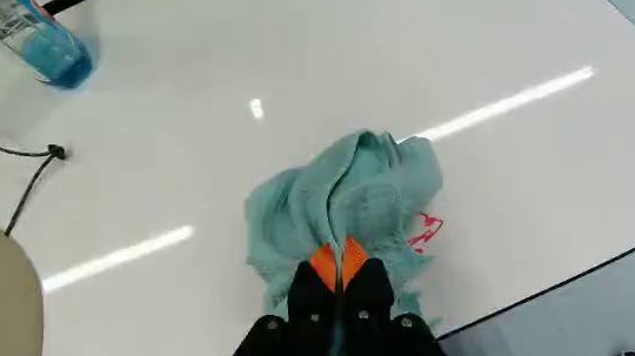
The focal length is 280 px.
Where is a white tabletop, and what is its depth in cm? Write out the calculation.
Pixel: (186, 158)
Edges: (34, 263), (622, 16)
Size in the image = sqrt((622 - 34)^2 + (263 - 16)^2) = 638 px
Real size: about 67.7 cm
Depth = focal length * real size / size in the image = 280 * 67.7 / 638 = 29.7 cm
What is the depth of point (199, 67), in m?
0.341
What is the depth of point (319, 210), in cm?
15.0
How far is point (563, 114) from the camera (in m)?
0.268
